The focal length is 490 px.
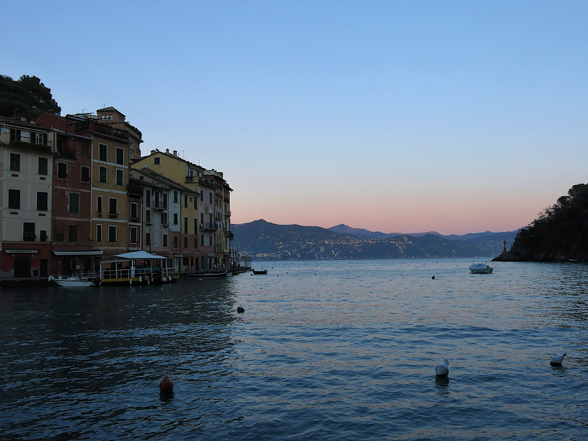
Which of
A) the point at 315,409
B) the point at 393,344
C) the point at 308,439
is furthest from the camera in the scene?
the point at 393,344

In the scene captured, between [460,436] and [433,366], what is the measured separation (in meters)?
5.98

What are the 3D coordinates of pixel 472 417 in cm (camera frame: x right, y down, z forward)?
(387, 428, 1048)

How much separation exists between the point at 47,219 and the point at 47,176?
466 centimetres

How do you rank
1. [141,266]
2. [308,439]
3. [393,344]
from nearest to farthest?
[308,439], [393,344], [141,266]

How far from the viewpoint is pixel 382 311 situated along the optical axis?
31529 millimetres

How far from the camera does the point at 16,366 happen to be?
15.3 metres

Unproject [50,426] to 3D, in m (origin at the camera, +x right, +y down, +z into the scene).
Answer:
(-4.94, 4.19, 9.93)

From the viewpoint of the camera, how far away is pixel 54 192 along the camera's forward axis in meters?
53.7

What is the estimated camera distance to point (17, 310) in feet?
98.3

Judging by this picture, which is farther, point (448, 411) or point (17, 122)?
point (17, 122)

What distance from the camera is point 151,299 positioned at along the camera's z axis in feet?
128

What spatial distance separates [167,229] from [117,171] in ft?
44.4

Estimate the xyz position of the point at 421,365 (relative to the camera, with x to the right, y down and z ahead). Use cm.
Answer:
(404, 462, 1539)

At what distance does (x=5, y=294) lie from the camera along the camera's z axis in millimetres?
41376

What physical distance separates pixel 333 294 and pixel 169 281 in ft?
80.9

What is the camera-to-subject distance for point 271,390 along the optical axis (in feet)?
41.6

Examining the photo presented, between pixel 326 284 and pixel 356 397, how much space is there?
184 ft

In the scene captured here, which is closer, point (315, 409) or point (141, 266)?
point (315, 409)

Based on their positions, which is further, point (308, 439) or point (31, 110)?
point (31, 110)

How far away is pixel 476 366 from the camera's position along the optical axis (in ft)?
50.2

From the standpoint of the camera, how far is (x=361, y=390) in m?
12.6

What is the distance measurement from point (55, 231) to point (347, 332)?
139 ft
